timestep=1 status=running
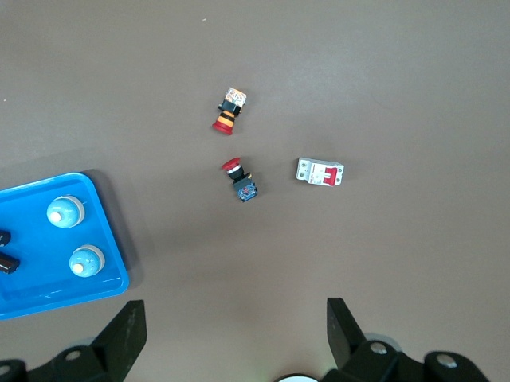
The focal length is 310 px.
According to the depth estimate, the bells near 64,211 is 58.1 cm from the camera.
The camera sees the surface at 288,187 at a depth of 59.2 cm.
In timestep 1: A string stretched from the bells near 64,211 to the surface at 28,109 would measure 20.3 cm.
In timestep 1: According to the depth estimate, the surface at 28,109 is 57.6 cm from the camera.
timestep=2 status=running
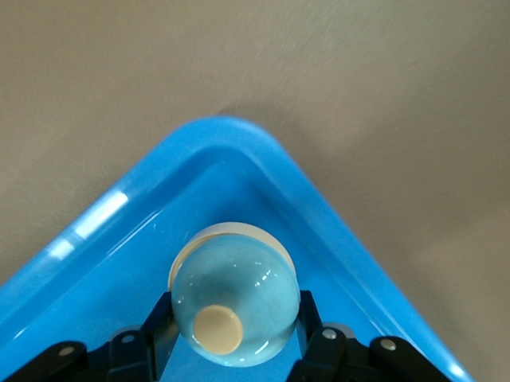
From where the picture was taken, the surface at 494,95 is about 17.1 cm away.
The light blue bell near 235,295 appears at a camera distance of 12.2 cm.
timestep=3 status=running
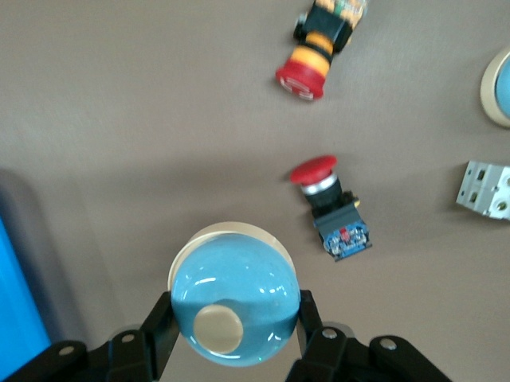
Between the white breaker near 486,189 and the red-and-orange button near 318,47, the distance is 15.6 cm.
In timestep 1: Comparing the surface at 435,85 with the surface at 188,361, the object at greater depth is the surface at 188,361.
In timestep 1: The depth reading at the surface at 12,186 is 61.3 cm.
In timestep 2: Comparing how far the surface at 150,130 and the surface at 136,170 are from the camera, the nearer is the surface at 136,170.
